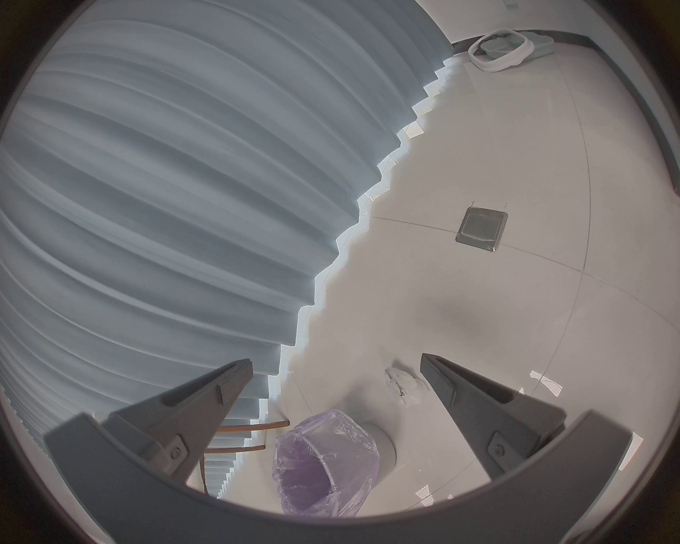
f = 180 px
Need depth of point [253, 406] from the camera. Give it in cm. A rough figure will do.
83cm
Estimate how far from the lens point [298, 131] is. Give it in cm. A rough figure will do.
53cm
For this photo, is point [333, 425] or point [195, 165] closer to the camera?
Point [333, 425]
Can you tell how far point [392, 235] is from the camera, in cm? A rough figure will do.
63cm
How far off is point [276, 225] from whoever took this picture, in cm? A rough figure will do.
60cm
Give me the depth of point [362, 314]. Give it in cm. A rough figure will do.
61cm
